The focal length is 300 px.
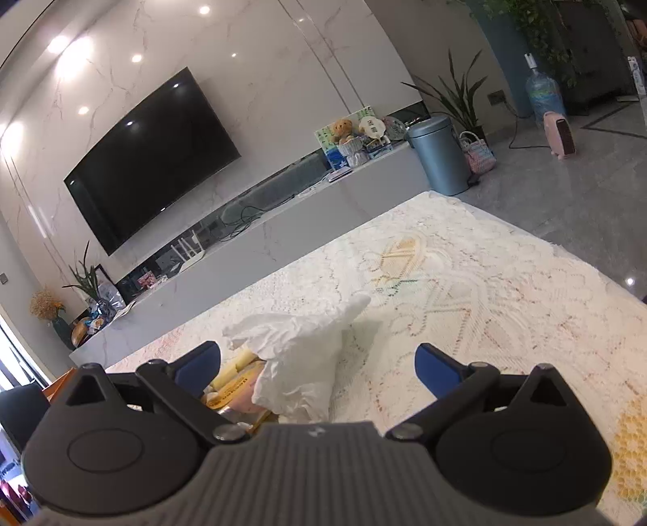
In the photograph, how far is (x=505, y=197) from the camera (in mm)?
1101

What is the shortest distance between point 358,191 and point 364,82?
27.60 inches

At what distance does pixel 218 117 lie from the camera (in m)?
1.461

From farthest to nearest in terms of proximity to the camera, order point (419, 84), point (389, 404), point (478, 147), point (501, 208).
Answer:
1. point (419, 84)
2. point (478, 147)
3. point (501, 208)
4. point (389, 404)

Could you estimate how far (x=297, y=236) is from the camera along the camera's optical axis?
5.333 feet

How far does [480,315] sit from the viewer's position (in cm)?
21.9

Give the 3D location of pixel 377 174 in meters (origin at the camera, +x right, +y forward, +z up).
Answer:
(0.306, 1.512, 0.512)

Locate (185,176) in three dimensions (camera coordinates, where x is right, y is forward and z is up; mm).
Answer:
(-777, 1576, 555)

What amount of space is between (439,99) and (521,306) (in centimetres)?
181.3

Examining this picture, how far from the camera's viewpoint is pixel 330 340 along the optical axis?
24.2 centimetres

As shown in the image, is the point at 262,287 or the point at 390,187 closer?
the point at 262,287

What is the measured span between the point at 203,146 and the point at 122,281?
1.195m

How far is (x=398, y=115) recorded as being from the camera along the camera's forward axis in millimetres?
1617

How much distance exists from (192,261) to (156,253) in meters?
0.398

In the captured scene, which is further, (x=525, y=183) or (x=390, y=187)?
(x=390, y=187)

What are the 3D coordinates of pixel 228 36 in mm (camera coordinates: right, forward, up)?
(-541, 1337, 1405)

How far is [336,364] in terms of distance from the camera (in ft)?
0.858

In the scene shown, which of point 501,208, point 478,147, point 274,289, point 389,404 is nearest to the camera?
point 389,404

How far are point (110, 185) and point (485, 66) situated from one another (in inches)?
102.61

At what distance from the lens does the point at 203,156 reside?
153.8 cm

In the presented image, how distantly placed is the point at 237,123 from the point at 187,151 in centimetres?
33.5

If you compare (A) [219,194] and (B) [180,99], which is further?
(A) [219,194]

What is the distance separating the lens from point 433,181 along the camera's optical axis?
141.1 cm
